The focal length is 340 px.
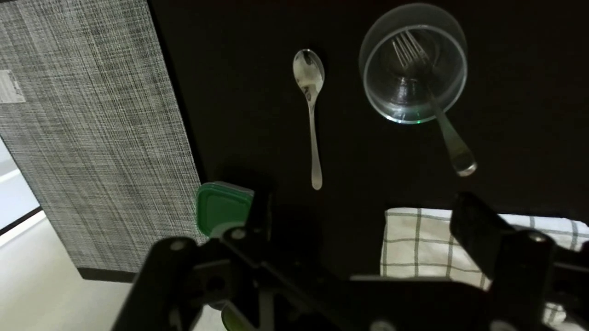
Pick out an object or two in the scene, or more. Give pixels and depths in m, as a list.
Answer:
- spoon (313, 134): 0.395 m
- fork (453, 142): 0.221 m
- cup (374, 43): 0.308 m

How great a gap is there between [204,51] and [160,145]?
0.145 meters

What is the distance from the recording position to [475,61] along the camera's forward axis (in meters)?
0.320

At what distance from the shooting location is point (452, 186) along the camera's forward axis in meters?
0.385

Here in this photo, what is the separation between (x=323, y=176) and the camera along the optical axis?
0.424 m

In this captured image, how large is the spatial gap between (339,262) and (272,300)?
1.328 ft

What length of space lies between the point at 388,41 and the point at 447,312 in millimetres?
273

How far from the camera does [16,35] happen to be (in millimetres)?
422

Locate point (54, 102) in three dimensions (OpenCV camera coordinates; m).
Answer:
(-0.326, -0.087, 0.457)

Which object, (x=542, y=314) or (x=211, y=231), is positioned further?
(x=211, y=231)

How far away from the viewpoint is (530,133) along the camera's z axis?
0.337 meters

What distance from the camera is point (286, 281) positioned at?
0.281 feet

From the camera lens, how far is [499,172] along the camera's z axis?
1.195 feet

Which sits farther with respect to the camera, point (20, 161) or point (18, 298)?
point (18, 298)

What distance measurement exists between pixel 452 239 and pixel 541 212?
0.097 m

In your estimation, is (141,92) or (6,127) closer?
(141,92)

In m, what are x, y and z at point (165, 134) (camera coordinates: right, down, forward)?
(-0.172, -0.043, 0.444)

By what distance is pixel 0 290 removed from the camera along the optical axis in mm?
683
